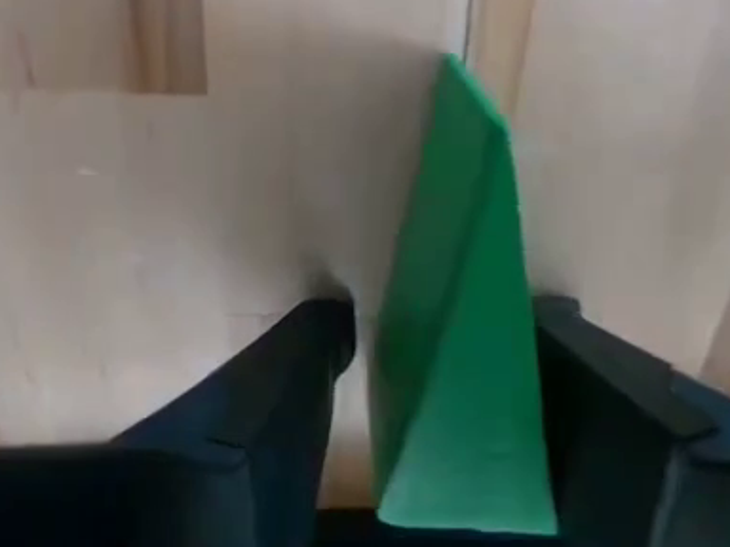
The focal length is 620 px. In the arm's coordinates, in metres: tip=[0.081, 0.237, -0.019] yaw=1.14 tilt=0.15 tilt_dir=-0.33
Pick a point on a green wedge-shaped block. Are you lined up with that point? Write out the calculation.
Green wedge-shaped block: at (459, 308)
Where the gripper would land: (431, 319)
Gap right in the picture ≈ 0.001 m
Gap up in the picture ≈ 0.019 m
Picture right, in the arm's axes = (cos(yaw), sin(yaw)) = (cos(1.14), sin(1.14)) = (0.418, 0.909)
Picture up, in the arm's axes = (-sin(yaw), cos(yaw)) = (-0.909, 0.418)
Move = gap right × picture right + gap up × picture up = 0.001 × (0.418, 0.909) + 0.019 × (-0.909, 0.418) = (-0.017, 0.009) m
Goal = tip + move = (0.081, 0.237) + (-0.017, 0.009) = (0.064, 0.246) m
Length of the move = √((-0.017)² + 0.009²) = 0.019 m
Lined up (within 0.02 m)? 0.019 < 0.02, so yes
